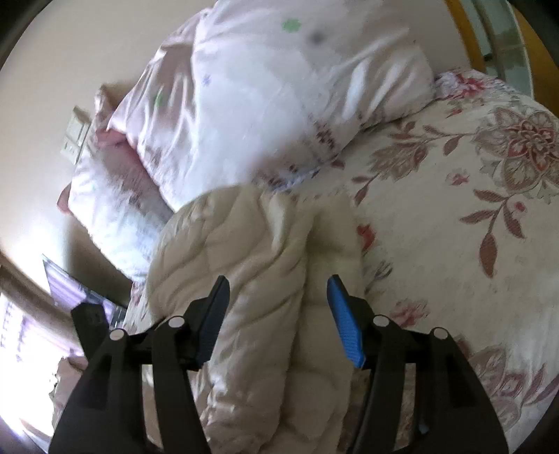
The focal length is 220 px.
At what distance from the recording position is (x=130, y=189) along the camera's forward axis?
0.376m

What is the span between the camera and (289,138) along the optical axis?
0.839 feet

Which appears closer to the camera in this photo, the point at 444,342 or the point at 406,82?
the point at 444,342

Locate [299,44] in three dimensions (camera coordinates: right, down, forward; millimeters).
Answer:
(23, -205, 174)

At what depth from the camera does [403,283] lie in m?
0.152

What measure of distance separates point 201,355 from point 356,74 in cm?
28.9

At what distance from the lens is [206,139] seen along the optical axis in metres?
0.275

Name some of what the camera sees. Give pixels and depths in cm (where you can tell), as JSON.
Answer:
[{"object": "jacket", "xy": [252, 272]}, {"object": "pale pink duvet", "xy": [280, 91], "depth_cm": 21.3}, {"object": "switch plate", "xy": [75, 134]}]

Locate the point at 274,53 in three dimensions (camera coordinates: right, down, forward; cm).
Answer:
(-0.5, -19.8, 18.4)

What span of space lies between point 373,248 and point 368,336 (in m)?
0.131

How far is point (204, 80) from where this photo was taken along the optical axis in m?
0.231

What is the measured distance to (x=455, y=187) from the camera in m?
0.154

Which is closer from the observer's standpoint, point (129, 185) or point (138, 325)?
point (129, 185)

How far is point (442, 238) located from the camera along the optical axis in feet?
0.477

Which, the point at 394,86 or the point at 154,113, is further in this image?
the point at 154,113

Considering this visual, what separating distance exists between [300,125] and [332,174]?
0.085m

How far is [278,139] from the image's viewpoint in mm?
257

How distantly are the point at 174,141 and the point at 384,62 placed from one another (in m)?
0.333
